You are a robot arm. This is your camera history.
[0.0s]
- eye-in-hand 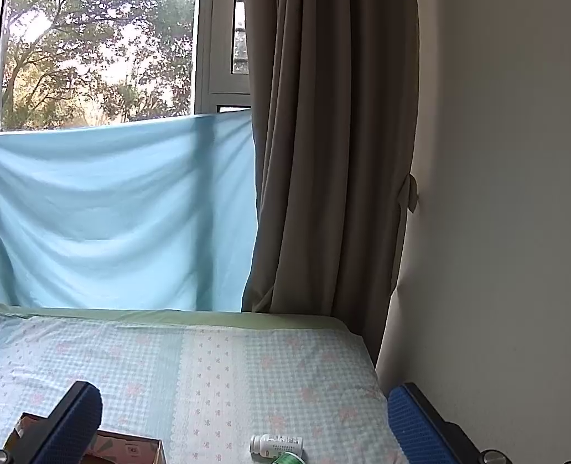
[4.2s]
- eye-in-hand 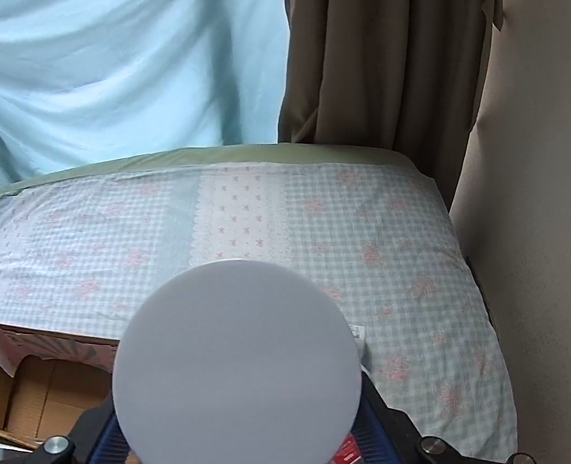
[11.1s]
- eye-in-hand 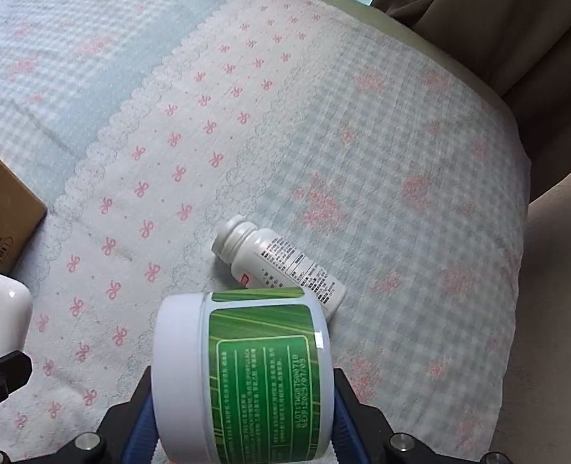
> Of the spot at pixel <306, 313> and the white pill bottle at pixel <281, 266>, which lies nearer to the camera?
In the depth comparison of the spot at pixel <306, 313> and the white pill bottle at pixel <281, 266>, the closer one is the spot at pixel <306, 313>.
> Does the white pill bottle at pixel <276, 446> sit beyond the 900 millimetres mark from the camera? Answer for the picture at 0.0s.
Nope.
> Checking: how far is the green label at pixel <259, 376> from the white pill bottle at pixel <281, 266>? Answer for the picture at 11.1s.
In the real scene, the green label at pixel <259, 376> and the white pill bottle at pixel <281, 266> are separated by 160 millimetres, point to point.
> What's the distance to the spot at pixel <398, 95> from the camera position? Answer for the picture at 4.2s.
The camera sees the spot at pixel <398, 95> at a depth of 766 millimetres.
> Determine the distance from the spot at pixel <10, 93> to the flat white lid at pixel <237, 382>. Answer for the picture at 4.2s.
The segment joining the spot at pixel <10, 93> and the flat white lid at pixel <237, 382> has a length of 1262 millimetres.
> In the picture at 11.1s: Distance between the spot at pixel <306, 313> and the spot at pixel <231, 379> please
Measured point to point, the spot at pixel <306, 313> and the spot at pixel <231, 379> are 31 millimetres apart.
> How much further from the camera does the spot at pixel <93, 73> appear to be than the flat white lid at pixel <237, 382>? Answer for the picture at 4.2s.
Relative to the flat white lid at pixel <237, 382>, the spot at pixel <93, 73> is further back by 749 millimetres.
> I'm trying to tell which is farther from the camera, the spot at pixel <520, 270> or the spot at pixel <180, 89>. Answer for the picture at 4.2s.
When the spot at pixel <520, 270> and the spot at pixel <180, 89> are compared by camera distance, the farther is the spot at pixel <180, 89>.
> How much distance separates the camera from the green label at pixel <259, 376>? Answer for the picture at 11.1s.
The green label at pixel <259, 376> sits 90 millimetres from the camera.
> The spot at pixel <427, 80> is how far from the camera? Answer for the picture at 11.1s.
The z-distance from the camera to the spot at pixel <427, 80> is 434 millimetres.
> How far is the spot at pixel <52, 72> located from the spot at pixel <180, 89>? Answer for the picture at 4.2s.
The real-world distance between the spot at pixel <52, 72> and the spot at pixel <180, 89> is approximately 425 millimetres.
